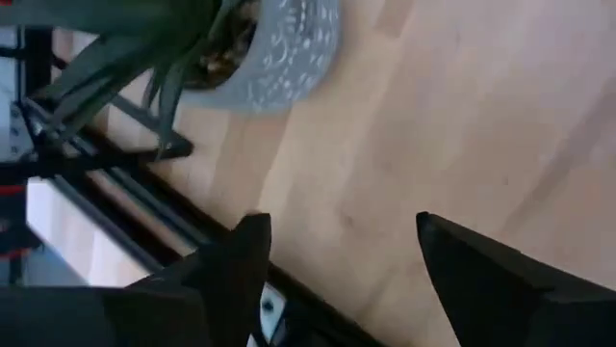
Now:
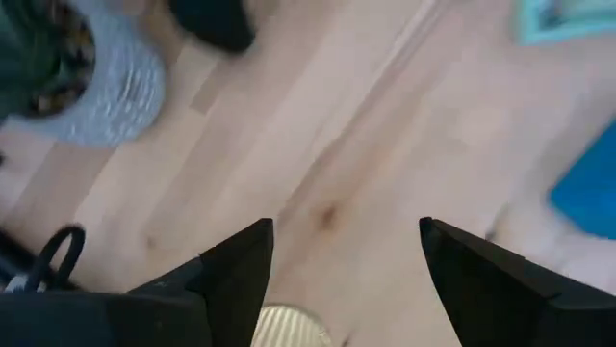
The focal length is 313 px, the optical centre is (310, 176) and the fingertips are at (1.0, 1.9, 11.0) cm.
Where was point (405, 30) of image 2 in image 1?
out of view
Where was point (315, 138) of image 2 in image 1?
out of view
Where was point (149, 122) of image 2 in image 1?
[329, 64]
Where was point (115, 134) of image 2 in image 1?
[294, 87]
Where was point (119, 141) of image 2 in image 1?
[299, 95]
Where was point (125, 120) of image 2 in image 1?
[303, 64]
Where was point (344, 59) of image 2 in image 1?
out of view
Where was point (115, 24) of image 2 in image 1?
out of view
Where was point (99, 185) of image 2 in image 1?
[280, 157]
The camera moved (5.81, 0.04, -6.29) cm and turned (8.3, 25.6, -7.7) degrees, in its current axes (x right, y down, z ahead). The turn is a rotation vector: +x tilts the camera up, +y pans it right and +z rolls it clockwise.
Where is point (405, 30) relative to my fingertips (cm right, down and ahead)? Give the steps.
Match in image 1: out of view, so can't triangulate
Depth by eye ≈ 22.3 cm
Right of the camera = (x - centre x) × depth / focal length = (405 - 310) × 22.3 / 313 = 6.8 cm
Down from the camera = (y - centre y) × depth / focal length = (30 - 176) × 22.3 / 313 = -10.4 cm
From the fingertips = (right, down, depth) - fingertips = (6.8, -10.4, 22.3) - (1.0, 1.9, 11.0) = (5.8, -12.3, 11.3) cm
Between the fingers? no
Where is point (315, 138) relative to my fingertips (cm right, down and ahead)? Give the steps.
Match in image 1: out of view, so can't triangulate
Depth by eye ≈ 22.8 cm
Right of the camera = (x - centre x) × depth / focal length = (315 - 310) × 22.8 / 313 = 0.4 cm
Down from the camera = (y - centre y) × depth / focal length = (138 - 176) × 22.8 / 313 = -2.8 cm
From the fingertips = (right, down, depth) - fingertips = (0.4, -2.8, 22.8) - (1.0, 1.9, 11.0) = (-0.6, -4.7, 11.8) cm
Between the fingers? no
